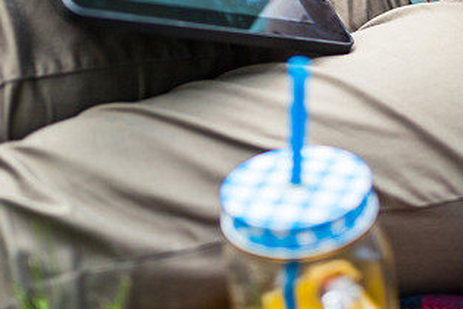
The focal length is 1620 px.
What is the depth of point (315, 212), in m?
0.72
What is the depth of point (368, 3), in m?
1.02
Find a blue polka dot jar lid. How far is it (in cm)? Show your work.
Location: (297, 205)
Edge pixels: (221, 214), (374, 193)
Size in pixels = sqrt((374 - 221)^2 + (214 - 193)^2) = 154 px
Physical size: about 6.9 cm
Distance = focal length * physical size / size in pixels = 1620 * 6.9 / 154 = 72.6 cm
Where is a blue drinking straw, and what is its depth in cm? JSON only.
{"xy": [297, 178], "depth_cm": 74.3}
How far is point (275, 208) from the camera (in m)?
0.73
